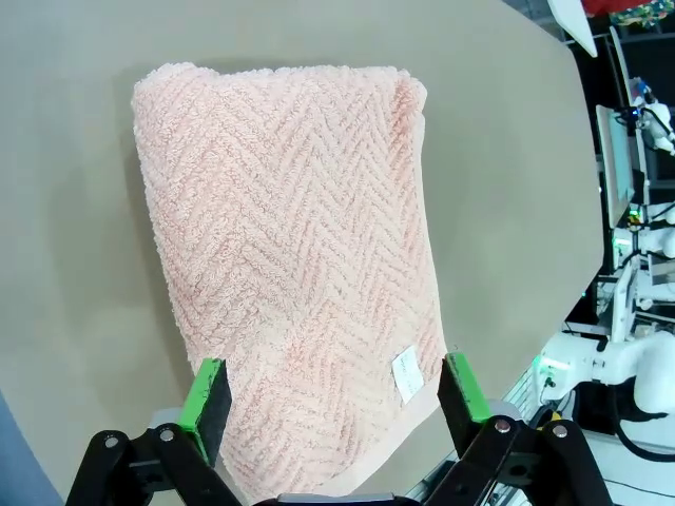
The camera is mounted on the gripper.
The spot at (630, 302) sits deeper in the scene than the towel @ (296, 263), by 1713 millimeters.
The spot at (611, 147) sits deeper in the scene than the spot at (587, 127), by 699 millimeters.
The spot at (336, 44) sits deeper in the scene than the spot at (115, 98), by 100 millimeters.
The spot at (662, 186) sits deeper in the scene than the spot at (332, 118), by 2817 millimeters.
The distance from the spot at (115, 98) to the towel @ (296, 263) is 142 millimeters.
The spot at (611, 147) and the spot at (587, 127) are 1022 millimeters apart.
